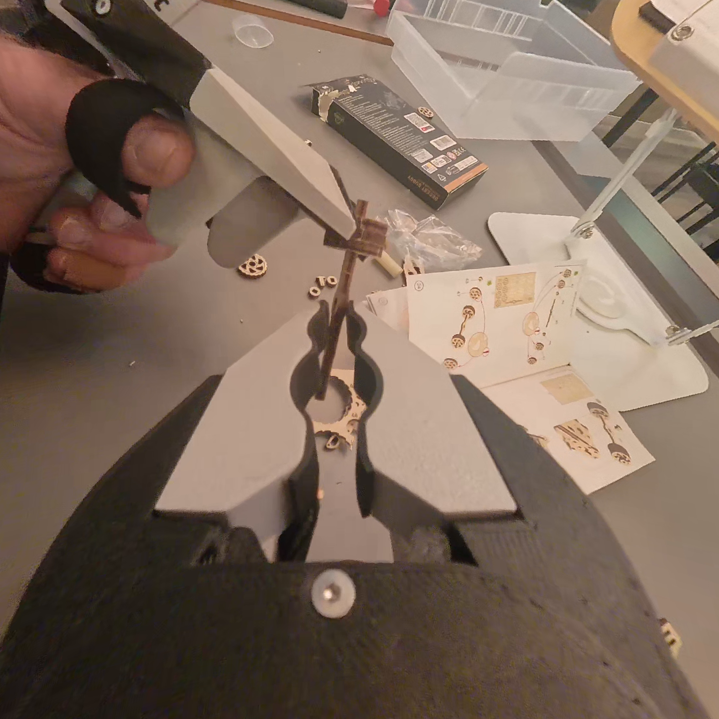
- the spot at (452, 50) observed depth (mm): 553
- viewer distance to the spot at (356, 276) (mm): 292
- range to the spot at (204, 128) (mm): 116
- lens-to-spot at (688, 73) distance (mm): 245
